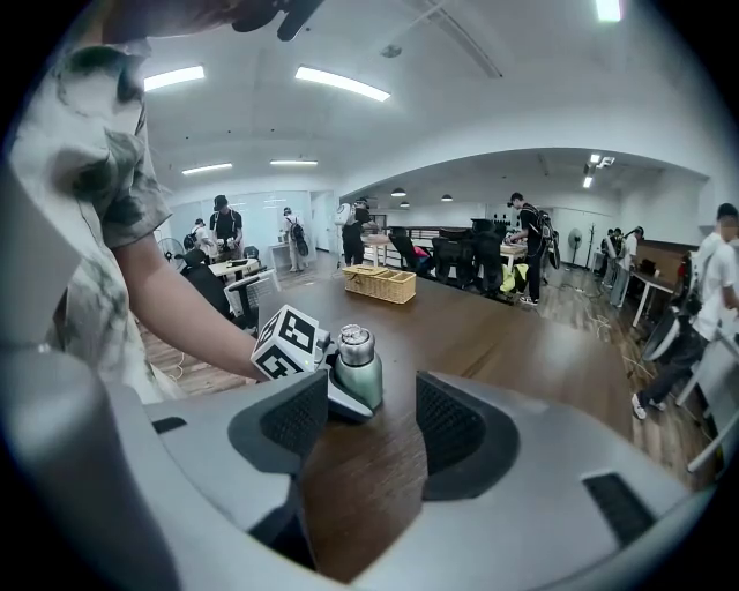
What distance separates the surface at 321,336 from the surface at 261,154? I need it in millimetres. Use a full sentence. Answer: Between the surface at 321,336 and the surface at 261,154, the distance is 6367 mm.
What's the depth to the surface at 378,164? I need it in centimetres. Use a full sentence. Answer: Relative to the camera, the surface at 378,164 sits at a depth of 391.8 cm.
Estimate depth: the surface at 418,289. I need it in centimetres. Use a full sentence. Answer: The depth of the surface at 418,289 is 78.5 cm.
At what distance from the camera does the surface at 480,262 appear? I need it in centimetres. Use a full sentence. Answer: From where the picture was taken, the surface at 480,262 is about 181.5 cm away.
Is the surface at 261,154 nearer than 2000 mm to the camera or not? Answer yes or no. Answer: no
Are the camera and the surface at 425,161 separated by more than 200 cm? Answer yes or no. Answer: yes
